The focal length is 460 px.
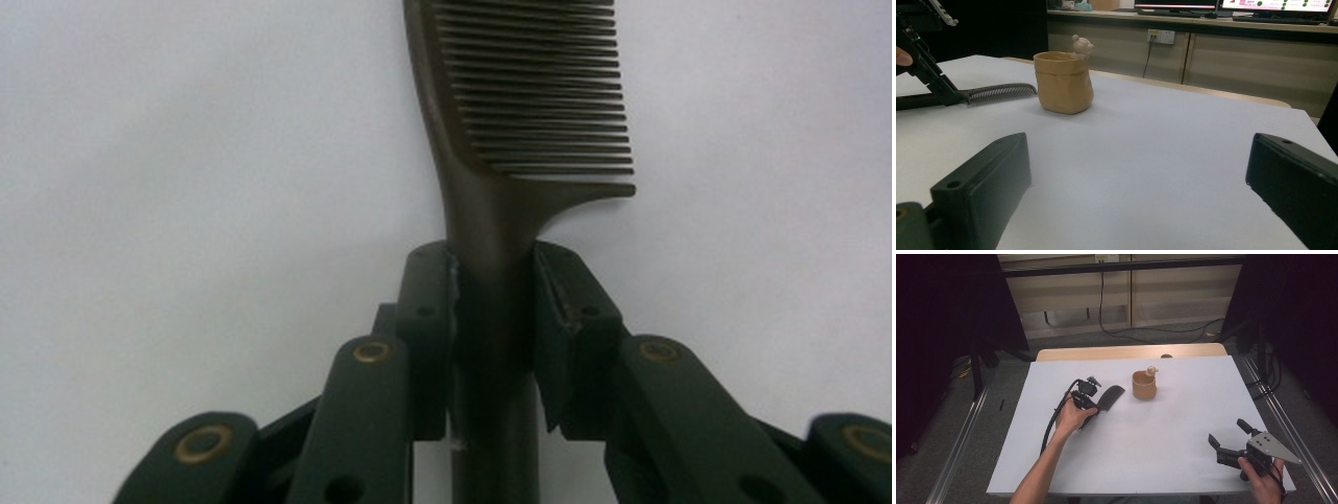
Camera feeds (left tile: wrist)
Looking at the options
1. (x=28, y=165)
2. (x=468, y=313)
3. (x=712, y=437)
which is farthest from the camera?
(x=28, y=165)

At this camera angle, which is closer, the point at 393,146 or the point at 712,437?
the point at 712,437

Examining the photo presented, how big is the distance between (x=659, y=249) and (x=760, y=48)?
6.0 centimetres

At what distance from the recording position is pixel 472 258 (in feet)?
0.285

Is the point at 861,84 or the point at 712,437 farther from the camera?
the point at 861,84

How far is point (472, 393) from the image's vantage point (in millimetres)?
87

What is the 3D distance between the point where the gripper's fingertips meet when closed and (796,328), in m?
0.079

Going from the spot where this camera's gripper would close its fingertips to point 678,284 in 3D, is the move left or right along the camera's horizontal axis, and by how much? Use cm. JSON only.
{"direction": "right", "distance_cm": 4.8}

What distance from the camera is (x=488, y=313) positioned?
0.087 meters

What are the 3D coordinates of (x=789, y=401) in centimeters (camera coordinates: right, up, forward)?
(8.5, -3.7, 11.2)

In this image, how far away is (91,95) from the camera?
0.359 ft

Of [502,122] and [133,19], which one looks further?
[133,19]

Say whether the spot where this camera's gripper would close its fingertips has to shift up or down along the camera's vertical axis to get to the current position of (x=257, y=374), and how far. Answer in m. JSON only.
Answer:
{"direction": "down", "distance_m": 0.021}

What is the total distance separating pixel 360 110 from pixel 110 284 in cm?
7.2

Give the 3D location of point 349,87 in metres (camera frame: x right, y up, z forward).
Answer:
(-0.024, 0.041, 0.112)

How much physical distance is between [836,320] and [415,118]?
0.117 meters

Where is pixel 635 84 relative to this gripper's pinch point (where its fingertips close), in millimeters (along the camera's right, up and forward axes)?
(39, 50, 2)

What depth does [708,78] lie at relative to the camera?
117 millimetres

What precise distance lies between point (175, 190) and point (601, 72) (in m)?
0.102

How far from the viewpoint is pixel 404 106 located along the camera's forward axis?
11.3 cm

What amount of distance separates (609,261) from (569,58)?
0.049 m

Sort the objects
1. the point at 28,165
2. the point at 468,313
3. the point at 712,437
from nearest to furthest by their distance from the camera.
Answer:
the point at 712,437 < the point at 468,313 < the point at 28,165

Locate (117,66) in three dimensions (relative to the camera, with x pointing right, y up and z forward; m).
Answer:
(-0.080, 0.045, 0.110)

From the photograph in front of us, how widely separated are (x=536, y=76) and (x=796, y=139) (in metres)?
0.076

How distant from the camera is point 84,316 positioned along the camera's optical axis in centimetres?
10.6

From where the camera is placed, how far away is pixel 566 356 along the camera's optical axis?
0.072 meters

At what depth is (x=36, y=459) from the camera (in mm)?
104
